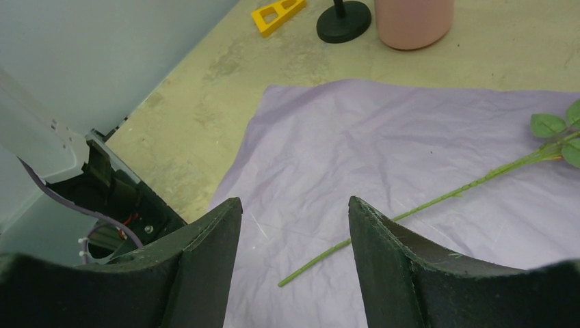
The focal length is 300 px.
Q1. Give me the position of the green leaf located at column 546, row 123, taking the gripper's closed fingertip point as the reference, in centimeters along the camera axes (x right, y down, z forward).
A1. (29.5, -7.9, 19.3)

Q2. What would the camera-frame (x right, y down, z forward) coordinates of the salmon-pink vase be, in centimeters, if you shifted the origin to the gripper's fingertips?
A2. (18.5, -25.4, 30.7)

